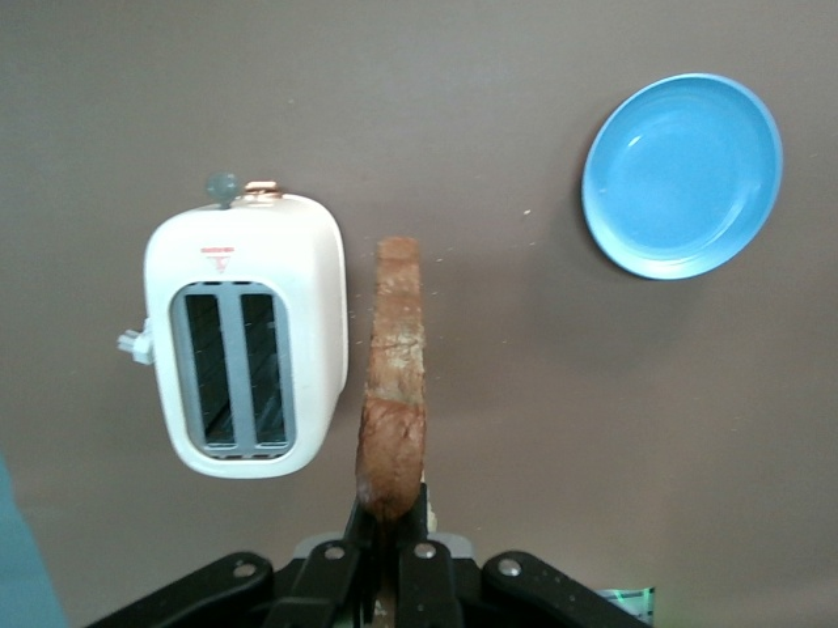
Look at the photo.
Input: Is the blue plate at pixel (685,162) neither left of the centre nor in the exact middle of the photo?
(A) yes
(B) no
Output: A
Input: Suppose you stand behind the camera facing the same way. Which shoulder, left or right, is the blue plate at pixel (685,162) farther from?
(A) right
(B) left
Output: B
